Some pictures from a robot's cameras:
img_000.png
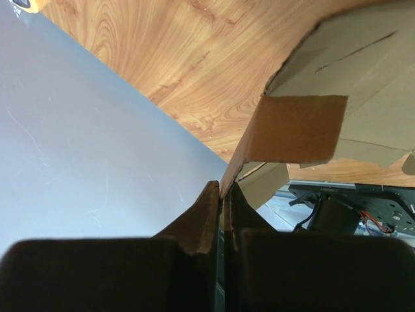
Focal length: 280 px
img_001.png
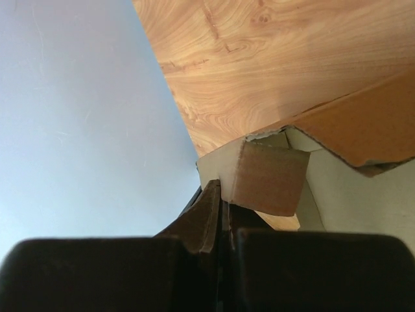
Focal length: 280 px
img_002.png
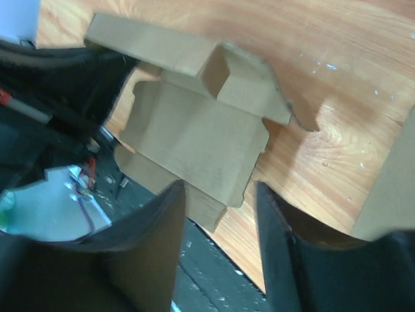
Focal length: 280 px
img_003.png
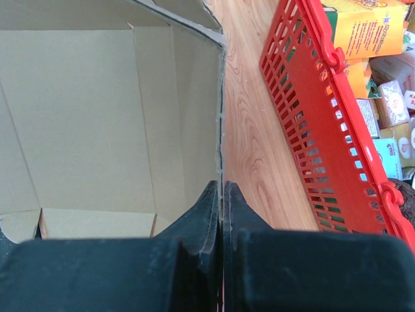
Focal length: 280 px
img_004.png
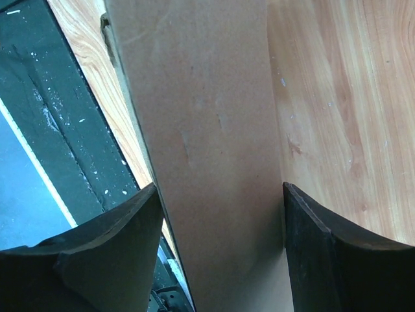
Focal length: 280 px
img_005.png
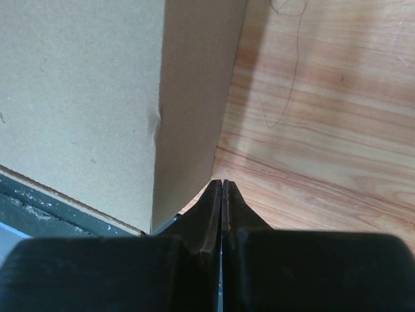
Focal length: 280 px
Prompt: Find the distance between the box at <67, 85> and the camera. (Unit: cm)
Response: 11.2

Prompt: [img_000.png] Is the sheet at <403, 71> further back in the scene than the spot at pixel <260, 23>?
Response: no

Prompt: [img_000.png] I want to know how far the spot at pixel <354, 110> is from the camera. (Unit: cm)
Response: 21.9

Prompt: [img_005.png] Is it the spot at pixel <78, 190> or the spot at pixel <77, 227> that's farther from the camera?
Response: spot at pixel <77, 227>

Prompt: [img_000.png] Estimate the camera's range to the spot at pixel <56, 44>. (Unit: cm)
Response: 54.0

